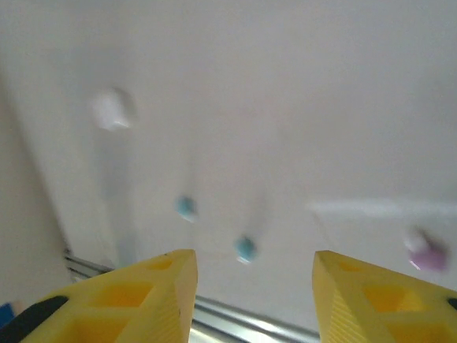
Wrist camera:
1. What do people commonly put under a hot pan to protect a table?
A trivet
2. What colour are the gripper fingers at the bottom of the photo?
The gripper fingers are yellow.
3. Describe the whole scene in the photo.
A blurry view looks down on a pale, shiny surface with a few small objects scattered across it, including two blue ones, a white one and a pinkish-purple one. Two yellow gripper fingers reach in from the bottom, and a silvery metallic rail runs along the surface's edge.
4. How far to the left or right of where the gripper is pointing is the blurred white blob located at <112, 110> (metres)? Answer in a sentence.
The off-center distance of the blurred white blob located at <112, 110> from the gripper centerline is 0.169 m to the left.
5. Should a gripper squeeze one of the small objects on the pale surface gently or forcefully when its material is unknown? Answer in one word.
Gently
6. how far do I still have to push forward to be even with the spot located at <426, 255>
(in metres) Answer in a sentence.
The forward distance from the fingertips along the gripper's pointing direction to the spot located at <426, 255> is 0.085 m.
